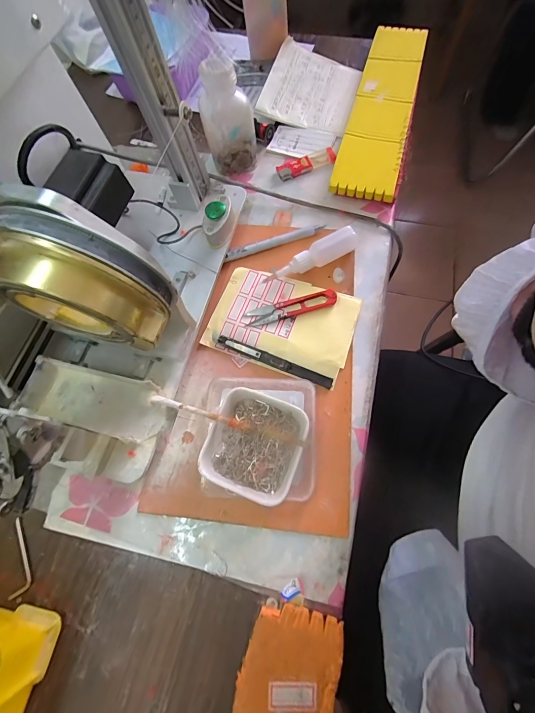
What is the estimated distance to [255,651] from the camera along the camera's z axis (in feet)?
0.969

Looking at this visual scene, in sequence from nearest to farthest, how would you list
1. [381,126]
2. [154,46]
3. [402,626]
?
[154,46], [402,626], [381,126]

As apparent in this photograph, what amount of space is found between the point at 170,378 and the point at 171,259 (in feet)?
0.464

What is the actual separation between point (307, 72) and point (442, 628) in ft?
2.299

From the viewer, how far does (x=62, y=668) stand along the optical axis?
318 millimetres

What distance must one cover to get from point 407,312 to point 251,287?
900mm

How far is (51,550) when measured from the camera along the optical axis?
0.343 m

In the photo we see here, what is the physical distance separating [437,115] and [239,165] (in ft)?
5.171

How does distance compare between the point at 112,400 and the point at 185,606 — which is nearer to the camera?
the point at 185,606

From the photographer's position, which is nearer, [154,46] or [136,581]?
[154,46]

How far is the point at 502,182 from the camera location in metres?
1.193

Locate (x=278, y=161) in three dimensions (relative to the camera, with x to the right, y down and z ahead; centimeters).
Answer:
(1.8, -28.0, 44.2)

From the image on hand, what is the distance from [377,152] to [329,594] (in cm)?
48.0

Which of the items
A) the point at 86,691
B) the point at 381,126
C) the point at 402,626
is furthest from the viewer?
the point at 381,126

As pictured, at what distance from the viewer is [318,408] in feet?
1.126

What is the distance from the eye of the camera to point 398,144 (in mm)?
398

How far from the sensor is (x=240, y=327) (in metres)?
0.373

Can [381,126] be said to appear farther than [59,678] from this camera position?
Yes

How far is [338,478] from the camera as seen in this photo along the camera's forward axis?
12.94 inches

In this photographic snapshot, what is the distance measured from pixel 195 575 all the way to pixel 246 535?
5.1cm

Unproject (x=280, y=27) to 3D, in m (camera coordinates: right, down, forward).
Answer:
(0.021, -0.494, 0.436)

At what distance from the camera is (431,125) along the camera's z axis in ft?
4.850

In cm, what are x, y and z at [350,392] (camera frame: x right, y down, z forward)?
(8.6, 3.1, 34.6)
